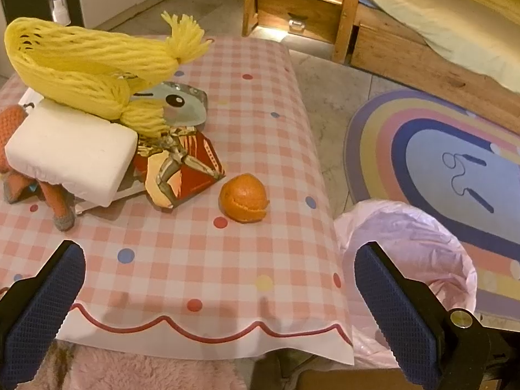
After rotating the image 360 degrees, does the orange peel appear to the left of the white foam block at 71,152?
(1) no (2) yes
1
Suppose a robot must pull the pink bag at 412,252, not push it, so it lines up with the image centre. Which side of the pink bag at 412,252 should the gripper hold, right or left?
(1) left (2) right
1
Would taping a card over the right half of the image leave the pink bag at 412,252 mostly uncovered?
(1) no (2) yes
1
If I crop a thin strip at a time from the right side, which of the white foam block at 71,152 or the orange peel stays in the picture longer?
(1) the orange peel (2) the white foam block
2
